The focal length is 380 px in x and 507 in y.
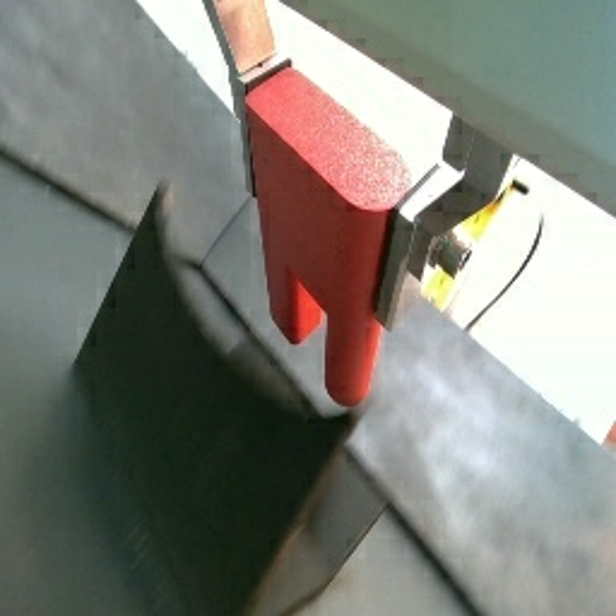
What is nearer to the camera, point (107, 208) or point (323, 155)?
point (323, 155)

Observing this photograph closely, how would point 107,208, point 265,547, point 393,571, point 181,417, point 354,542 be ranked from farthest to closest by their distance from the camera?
1. point 107,208
2. point 393,571
3. point 354,542
4. point 181,417
5. point 265,547

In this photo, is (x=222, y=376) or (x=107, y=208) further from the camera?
(x=107, y=208)

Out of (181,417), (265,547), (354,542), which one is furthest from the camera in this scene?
(354,542)

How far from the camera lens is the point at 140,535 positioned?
13.0 centimetres

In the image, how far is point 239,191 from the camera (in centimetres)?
54.7

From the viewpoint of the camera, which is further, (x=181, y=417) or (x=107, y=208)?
(x=107, y=208)

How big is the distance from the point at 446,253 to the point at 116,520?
0.411ft

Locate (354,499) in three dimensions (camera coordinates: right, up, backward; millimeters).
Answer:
(28, -73, -194)

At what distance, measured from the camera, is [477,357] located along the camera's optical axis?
1.336 ft

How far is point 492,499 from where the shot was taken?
0.31 m

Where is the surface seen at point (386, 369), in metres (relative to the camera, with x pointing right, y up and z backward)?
(0.088, -0.045, -0.389)

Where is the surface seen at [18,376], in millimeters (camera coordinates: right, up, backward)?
(-109, -19, -144)

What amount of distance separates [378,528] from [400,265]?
0.21 m

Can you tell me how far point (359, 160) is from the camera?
111 millimetres

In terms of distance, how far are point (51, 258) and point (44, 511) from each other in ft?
0.53

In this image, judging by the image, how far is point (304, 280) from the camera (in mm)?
148

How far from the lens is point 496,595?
0.897 feet

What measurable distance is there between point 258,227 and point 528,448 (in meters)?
0.37

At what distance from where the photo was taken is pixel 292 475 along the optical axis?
0.11 meters

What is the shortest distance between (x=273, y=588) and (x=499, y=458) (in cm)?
27.2

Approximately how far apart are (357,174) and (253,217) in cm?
43.9

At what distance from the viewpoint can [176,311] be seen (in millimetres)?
146
